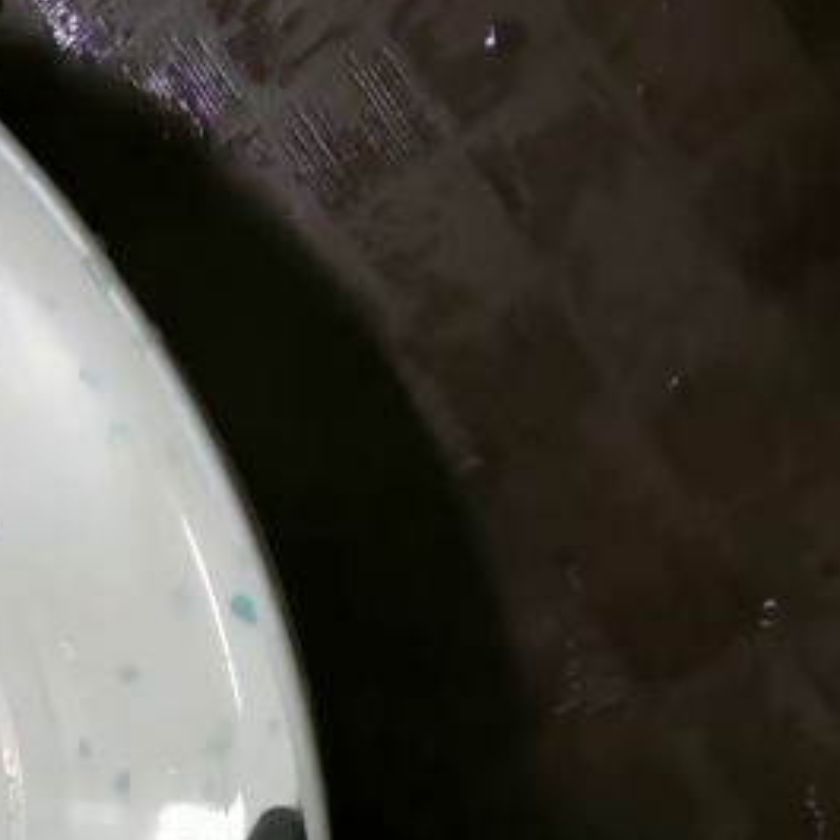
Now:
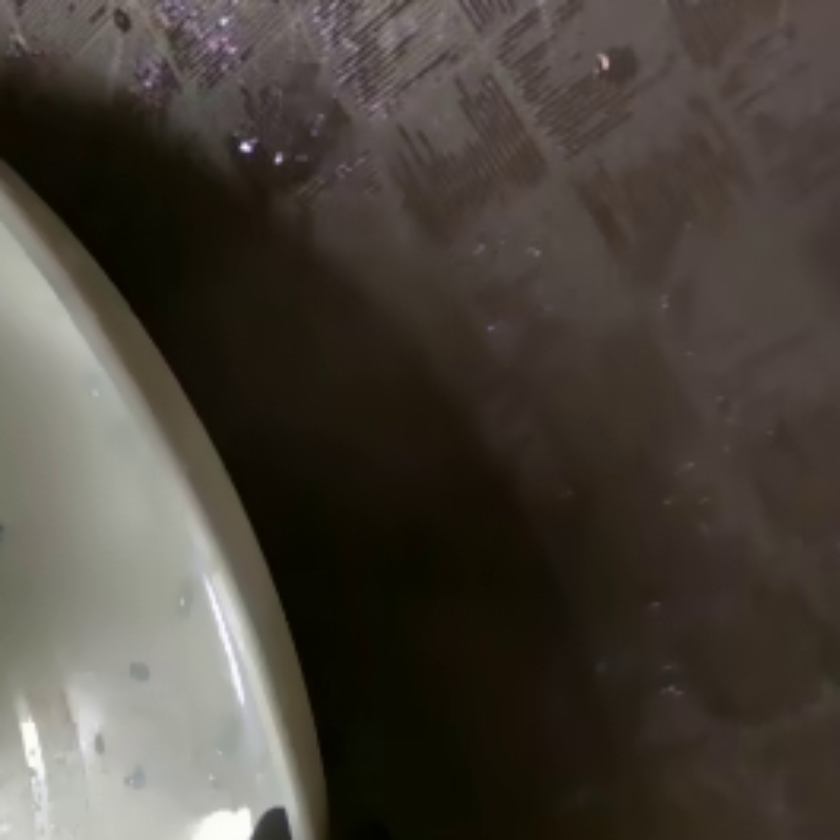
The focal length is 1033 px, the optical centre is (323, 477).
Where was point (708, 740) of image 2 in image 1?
[628, 704]
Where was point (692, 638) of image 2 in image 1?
[607, 602]
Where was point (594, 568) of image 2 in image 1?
[507, 540]
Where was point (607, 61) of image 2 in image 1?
[495, 33]
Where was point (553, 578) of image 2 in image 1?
[466, 553]
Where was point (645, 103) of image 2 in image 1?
[534, 71]
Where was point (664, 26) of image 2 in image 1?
out of view
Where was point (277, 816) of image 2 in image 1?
on the gripper
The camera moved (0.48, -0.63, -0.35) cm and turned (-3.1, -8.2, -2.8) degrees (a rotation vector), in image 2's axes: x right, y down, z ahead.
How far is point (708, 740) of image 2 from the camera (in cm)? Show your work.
Match in image 1: (628, 704)
Lens distortion: small
With the camera's turn undone = (628, 704) rotated by (3.1, 8.2, 2.8) degrees = (782, 675)
Parallax in x = 782 - 708 = 74 px
Pixels from centre = 782 - 323 = 459 px
Depth = (focal length * move right - pixels from centre * move ahead) / parallax = (1033 * 0.48 - 459 * (-0.35)) / 74 = (495.84 - (-160.65)) / 74 = 656.49 / 74 = 8.9 cm
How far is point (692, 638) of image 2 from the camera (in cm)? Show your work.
Match in image 1: (607, 602)
Lens distortion: small
With the camera's turn undone = (607, 602) rotated by (3.1, 8.2, 2.8) degrees = (766, 569)
Parallax in x = 766 - 692 = 74 px
Pixels from centre = 766 - 323 = 443 px
Depth = (focal length * move right - pixels from centre * move ahead) / parallax = (1033 * 0.48 - 443 * (-0.35)) / 74 = (495.84 - (-155.05)) / 74 = 650.89 / 74 = 8.8 cm
